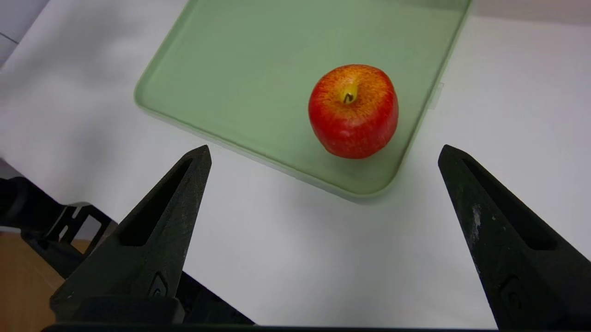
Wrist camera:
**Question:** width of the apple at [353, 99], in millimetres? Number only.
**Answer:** 73

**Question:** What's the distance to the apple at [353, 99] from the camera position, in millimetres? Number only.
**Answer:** 246

